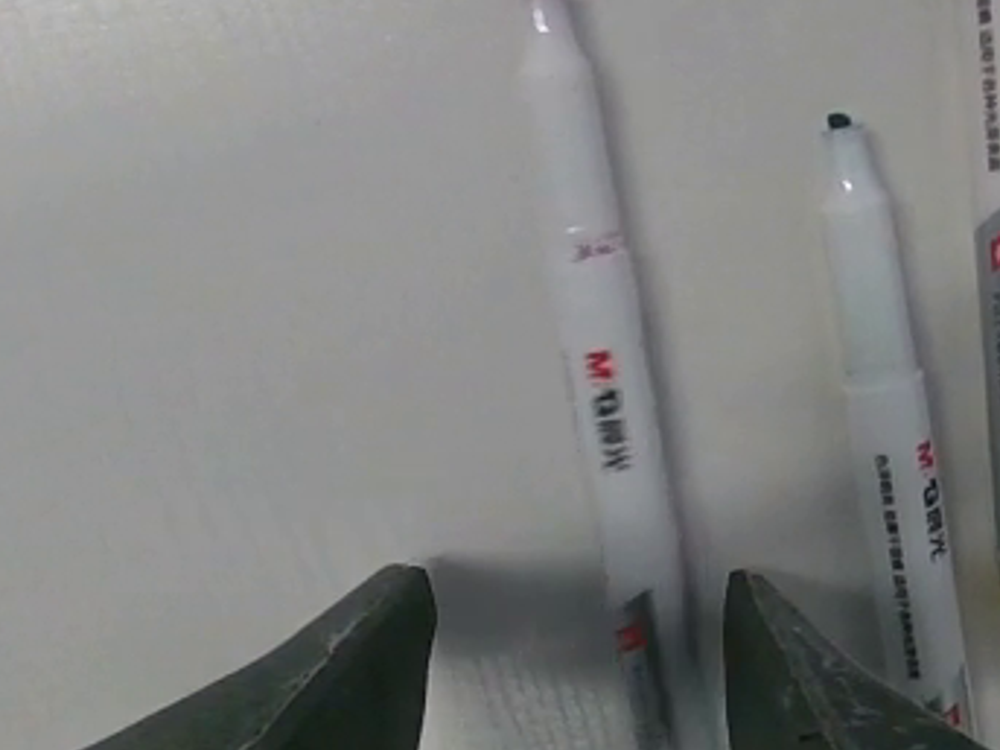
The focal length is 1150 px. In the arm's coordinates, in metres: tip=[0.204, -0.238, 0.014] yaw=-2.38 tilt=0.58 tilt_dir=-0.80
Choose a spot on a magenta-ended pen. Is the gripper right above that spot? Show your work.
Magenta-ended pen: pixel (619, 395)
Spot straight below the gripper: (630, 604)
Error right in the picture ≈ -0.002 m
Error up in the picture ≈ 0.028 m
Picture right, in the arm's axes = (cos(yaw), sin(yaw)) = (cos(-2.38), sin(-2.38)) = (-0.724, -0.690)
Picture up, in the arm's axes = (-sin(yaw), cos(yaw)) = (0.690, -0.724)
Move = error right * picture right + error up * picture up = -0.002 * (-0.724, -0.690) + 0.028 * (0.690, -0.724) = (0.021, -0.019) m
New position = tip + move = (0.204, -0.238) + (0.021, -0.019) = (0.225, -0.257) m
Length of the move = sqrt(0.021^2 + (-0.019)^2) = 0.028 m
Lined up (within 0.02 m)? 0.028 >= 0.02, so no
